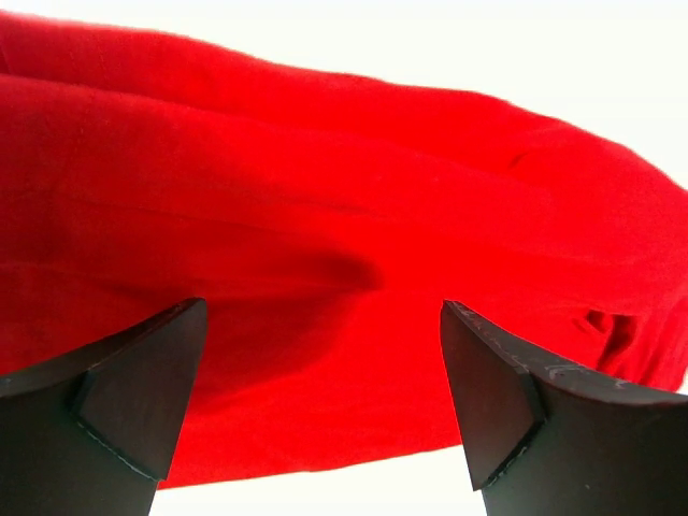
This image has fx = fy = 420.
closest to lens, the red cloth seen at 324,237 or the spot at pixel 571,200: The red cloth seen at 324,237
greater camera distance (the spot at pixel 388,210, the spot at pixel 616,307): The spot at pixel 616,307
the spot at pixel 616,307–the red cloth seen at 324,237 distance: 23.5 cm
real distance the spot at pixel 22,435 to the spot at pixel 388,210: 12.8 cm
the spot at pixel 578,303 z distance from camera: 26.4 cm
depth of the spot at pixel 212,189: 12.7 cm
farther object (the spot at pixel 141,163 | the spot at pixel 22,435): The spot at pixel 141,163
Distance (the spot at pixel 212,189, the spot at pixel 578,303): 24.0 cm
